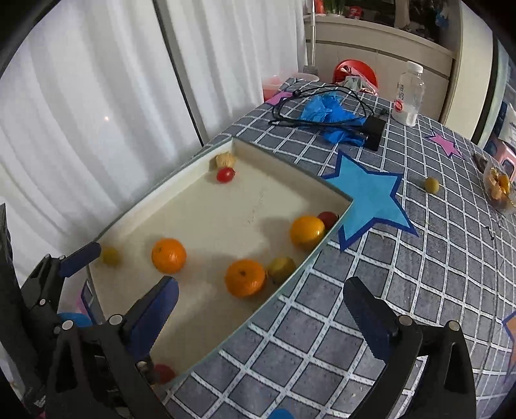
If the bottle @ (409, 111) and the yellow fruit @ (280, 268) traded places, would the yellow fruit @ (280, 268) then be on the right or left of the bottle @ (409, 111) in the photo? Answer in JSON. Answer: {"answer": "right"}
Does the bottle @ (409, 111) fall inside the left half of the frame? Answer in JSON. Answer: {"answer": "no"}
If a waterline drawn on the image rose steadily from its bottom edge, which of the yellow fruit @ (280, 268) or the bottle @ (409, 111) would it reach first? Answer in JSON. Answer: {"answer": "the yellow fruit"}
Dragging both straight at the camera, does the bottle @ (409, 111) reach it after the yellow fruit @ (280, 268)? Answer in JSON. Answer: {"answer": "yes"}
